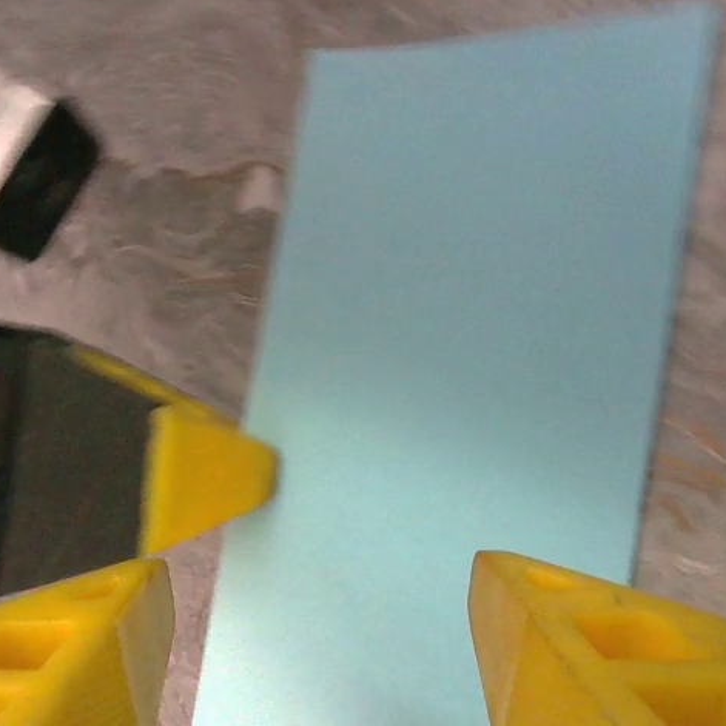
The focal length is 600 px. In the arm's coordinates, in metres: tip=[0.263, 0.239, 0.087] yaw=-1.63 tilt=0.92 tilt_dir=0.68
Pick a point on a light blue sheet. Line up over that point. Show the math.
Light blue sheet: pixel (458, 379)
Where the gripper would land: (518, 539)
Error right in the picture ≈ -0.012 m
Error up in the picture ≈ 0.040 m
Picture right, in the arm's axes = (cos(yaw), sin(yaw)) = (cos(-1.63), sin(-1.63)) = (-0.059, -0.998)
Picture up, in the arm's axes = (-sin(yaw), cos(yaw)) = (0.998, -0.059)
Move = error right · picture right + error up · picture up = -0.012 · (-0.059, -0.998) + 0.040 · (0.998, -0.059) = (0.041, 0.010) m
New position = tip + move = (0.263, 0.239) + (0.041, 0.010) = (0.304, 0.249) m
Length of the move = √(0.041² + 0.010²) = 0.042 m
Lined up before moving (within 0.02 m)? 0.042 ≥ 0.02, so no
